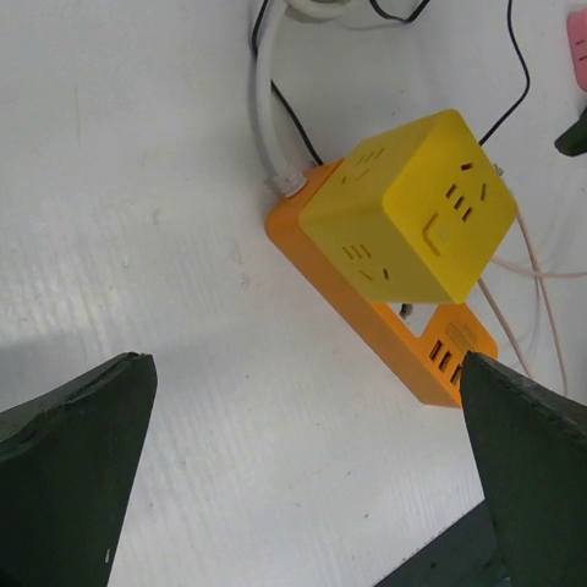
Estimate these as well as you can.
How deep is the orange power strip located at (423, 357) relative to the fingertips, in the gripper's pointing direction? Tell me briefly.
Approximately 7.5 cm.
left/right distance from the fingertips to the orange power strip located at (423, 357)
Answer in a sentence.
My estimate is 6.0 cm right.
